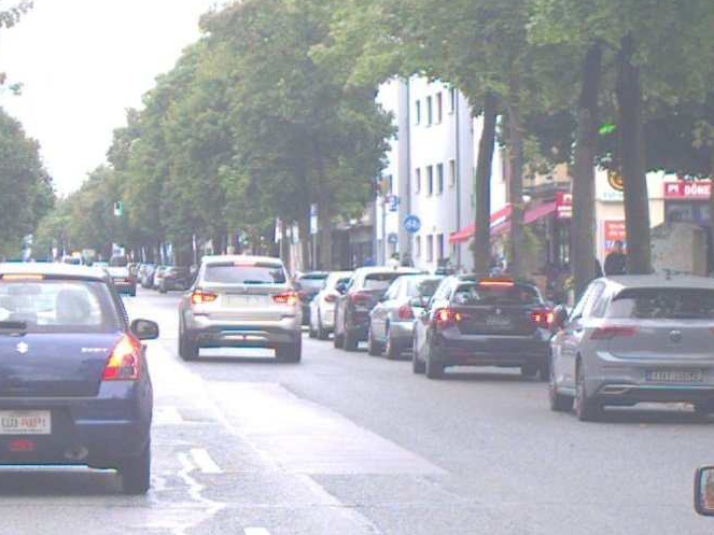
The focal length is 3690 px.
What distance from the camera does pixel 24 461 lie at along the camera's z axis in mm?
23421

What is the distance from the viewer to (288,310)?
2233 inches

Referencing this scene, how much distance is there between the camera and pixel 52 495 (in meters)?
23.4

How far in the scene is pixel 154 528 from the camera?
2057cm

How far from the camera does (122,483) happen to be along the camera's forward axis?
2490 cm

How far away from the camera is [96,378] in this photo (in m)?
22.9
